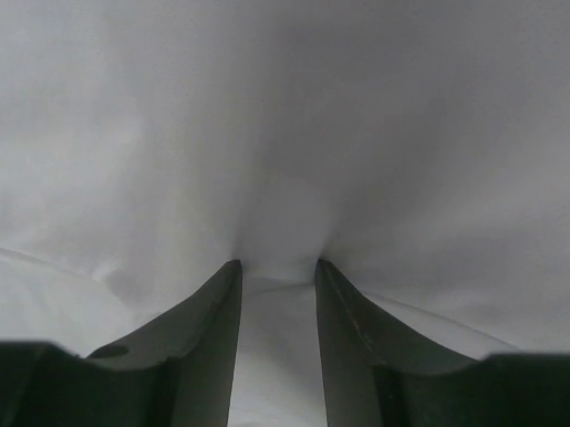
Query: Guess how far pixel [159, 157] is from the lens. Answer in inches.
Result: 5.6 in
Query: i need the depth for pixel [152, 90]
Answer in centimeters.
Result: 13.1 cm
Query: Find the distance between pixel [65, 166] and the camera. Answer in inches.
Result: 6.2 in
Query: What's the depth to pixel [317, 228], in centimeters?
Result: 14.1 cm
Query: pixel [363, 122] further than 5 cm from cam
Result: yes
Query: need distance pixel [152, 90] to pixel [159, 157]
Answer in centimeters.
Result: 2.2 cm
